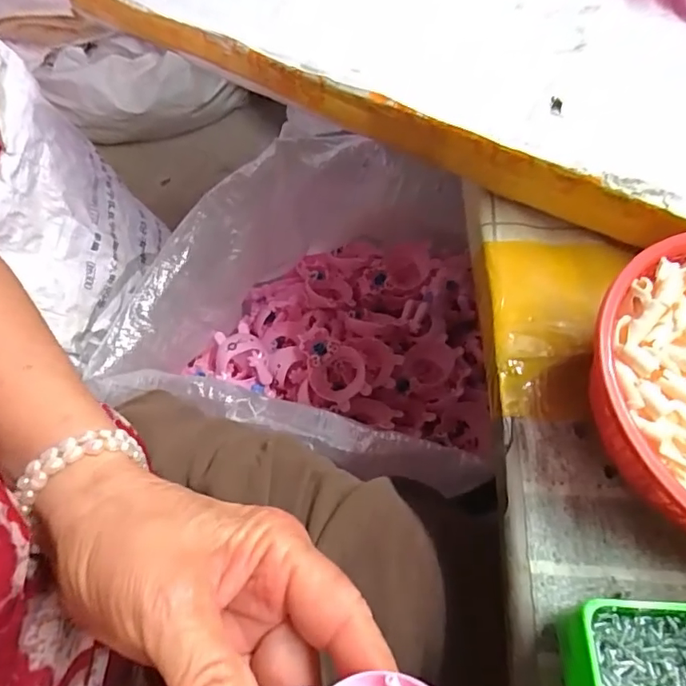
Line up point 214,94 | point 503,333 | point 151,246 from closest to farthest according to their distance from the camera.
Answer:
point 503,333 < point 151,246 < point 214,94

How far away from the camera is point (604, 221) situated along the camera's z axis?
267mm

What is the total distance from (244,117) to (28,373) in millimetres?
1244

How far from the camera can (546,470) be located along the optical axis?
0.222 m

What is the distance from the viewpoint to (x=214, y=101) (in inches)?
48.57

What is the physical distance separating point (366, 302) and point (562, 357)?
44.9cm

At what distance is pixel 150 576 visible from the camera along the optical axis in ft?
0.532

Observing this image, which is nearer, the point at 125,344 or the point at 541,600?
the point at 541,600

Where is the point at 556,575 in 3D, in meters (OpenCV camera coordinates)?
(0.084, 0.091, 0.204)

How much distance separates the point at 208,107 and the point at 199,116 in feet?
0.099

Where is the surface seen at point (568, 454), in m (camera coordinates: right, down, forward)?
(0.097, 0.048, 0.224)

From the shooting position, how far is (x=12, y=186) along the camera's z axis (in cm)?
44.0

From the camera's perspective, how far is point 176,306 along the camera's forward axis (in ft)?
1.632

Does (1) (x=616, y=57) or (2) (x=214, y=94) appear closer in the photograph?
(1) (x=616, y=57)

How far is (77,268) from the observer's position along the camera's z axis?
494mm

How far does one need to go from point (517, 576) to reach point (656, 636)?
0.048 m

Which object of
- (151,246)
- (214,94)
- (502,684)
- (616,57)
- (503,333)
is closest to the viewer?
(502,684)

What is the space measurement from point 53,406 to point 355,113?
221 millimetres

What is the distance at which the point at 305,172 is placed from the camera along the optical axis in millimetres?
550

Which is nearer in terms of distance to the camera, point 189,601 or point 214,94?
point 189,601

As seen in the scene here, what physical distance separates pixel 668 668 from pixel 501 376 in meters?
0.122

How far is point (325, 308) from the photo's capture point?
664mm

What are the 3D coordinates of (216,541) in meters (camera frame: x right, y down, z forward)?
(-0.044, 0.070, 0.182)
